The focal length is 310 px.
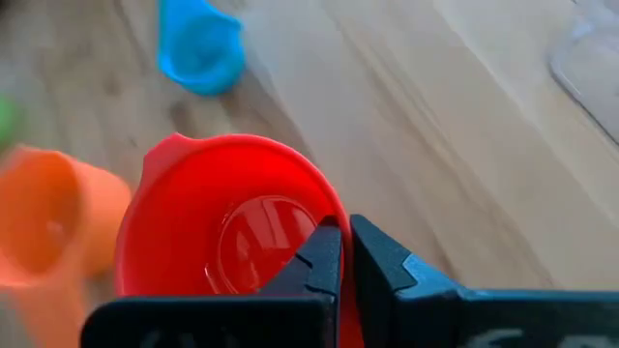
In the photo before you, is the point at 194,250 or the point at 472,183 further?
the point at 472,183

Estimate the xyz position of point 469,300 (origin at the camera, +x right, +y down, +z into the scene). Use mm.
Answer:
(18, 14, 36)

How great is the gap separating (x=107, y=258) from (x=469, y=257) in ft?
0.771

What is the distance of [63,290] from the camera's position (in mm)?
175

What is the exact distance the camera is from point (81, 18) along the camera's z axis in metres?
0.300

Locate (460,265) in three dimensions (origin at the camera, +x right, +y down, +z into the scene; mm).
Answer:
(88, 55, 189)

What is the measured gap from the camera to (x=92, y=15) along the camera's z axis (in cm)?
29.8

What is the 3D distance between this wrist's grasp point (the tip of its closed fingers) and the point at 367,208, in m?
0.102

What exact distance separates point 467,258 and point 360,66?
0.151 meters

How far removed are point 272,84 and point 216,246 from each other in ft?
0.481

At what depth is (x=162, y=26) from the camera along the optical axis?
9.61 inches

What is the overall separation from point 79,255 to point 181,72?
14.2 cm

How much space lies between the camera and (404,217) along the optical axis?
0.663 ft

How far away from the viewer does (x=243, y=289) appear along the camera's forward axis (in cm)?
13.5

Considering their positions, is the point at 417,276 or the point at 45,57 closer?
the point at 417,276

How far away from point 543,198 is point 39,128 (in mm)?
400

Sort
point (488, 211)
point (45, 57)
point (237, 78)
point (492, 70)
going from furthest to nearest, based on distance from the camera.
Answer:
1. point (45, 57)
2. point (237, 78)
3. point (492, 70)
4. point (488, 211)

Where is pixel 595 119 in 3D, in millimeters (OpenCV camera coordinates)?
(175, -35, 194)

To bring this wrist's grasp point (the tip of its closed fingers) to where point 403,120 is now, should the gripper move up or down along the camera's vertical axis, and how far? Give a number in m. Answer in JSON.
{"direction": "up", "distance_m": 0.057}

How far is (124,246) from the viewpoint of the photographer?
0.108 meters

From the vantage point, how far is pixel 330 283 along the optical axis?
6.2cm

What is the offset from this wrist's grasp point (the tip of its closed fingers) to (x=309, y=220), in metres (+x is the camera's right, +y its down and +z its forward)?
(-0.013, 0.001, 0.024)

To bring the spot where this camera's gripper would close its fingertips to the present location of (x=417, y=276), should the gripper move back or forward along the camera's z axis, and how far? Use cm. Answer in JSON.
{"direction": "back", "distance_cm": 4.5}

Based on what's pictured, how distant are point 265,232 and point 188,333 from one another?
10.2 cm

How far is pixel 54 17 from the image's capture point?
1.009 ft

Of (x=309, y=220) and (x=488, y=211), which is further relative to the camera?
(x=488, y=211)

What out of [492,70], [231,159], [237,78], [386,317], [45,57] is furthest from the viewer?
[45,57]
